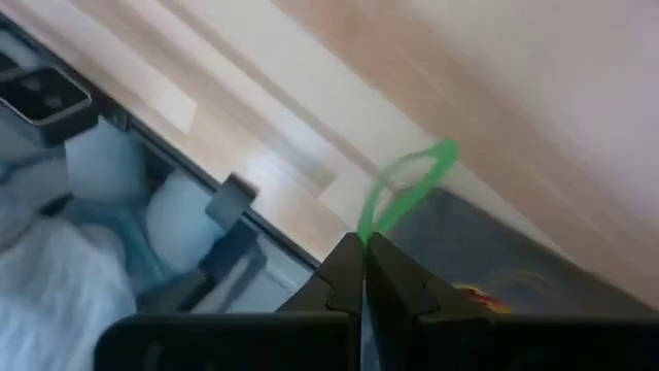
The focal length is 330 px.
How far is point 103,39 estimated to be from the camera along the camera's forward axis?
0.706ft

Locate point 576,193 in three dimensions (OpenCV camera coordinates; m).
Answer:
(0.114, 0.002, 0.155)

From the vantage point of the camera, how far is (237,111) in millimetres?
207

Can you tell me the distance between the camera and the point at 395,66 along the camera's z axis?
153 mm

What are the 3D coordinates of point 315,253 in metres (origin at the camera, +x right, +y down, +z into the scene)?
(-0.013, 0.050, 0.264)

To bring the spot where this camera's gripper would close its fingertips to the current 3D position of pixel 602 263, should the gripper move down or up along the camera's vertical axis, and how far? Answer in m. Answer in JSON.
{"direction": "down", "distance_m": 0.020}

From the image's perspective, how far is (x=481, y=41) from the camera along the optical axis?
0.134m

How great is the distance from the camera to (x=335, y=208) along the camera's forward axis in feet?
0.738

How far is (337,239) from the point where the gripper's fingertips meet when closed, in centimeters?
13.6

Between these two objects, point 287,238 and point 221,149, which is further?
point 287,238

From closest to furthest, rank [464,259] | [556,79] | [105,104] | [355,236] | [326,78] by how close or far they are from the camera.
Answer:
[355,236], [556,79], [326,78], [464,259], [105,104]

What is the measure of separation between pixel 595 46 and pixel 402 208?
0.376 ft

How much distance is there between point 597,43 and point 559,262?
114mm

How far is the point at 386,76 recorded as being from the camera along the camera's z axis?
6.20 inches

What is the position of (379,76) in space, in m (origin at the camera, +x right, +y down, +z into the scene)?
(0.022, -0.053, 0.159)

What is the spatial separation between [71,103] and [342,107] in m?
0.185

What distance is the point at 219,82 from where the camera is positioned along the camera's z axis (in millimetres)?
199

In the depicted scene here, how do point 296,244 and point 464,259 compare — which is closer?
point 464,259

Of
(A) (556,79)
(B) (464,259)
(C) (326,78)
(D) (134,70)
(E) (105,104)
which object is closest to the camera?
(A) (556,79)

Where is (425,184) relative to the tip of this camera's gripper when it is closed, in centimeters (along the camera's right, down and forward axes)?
(4.1, -2.0, 7.6)

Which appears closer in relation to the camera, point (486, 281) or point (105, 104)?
point (486, 281)

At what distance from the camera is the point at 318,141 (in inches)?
7.75

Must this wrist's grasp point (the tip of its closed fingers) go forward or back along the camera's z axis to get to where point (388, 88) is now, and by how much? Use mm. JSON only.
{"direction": "forward", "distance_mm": 51}

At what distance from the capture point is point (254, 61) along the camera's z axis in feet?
0.592

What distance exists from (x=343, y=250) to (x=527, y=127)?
10.9 cm

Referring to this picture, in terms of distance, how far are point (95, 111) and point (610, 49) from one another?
295 mm

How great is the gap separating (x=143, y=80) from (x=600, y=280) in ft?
0.982
